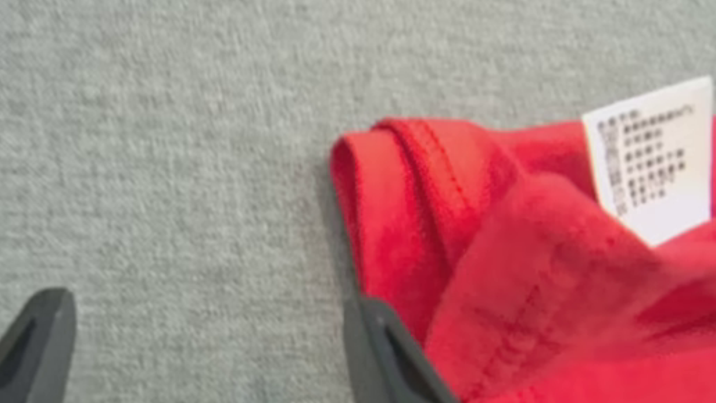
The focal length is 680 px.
**Please identify which of point 479,261 and point 339,106 is nearest the camera.**
point 479,261

**Please identify which of point 96,395 and point 367,177 is nearest the camera.**
point 96,395

**Please identify which of point 436,191 and point 221,387 is nearest the camera.**
point 221,387

**From this vantage point, how far off is point 446,92? Roughly is fine. Say it as you would aloud.**
eighteen centimetres

**What's the distance between point 479,261 and point 221,387? Roughly is fine. Say it as you would aloud.**
six centimetres

**Tell me the distance between point 446,92 and point 367,177. Roughly is fine. Say it as you would aloud.**
four centimetres

**Any idea how far point 339,106 is from point 436,191? Roughly is fine. Say it as you would aloud.**
three centimetres

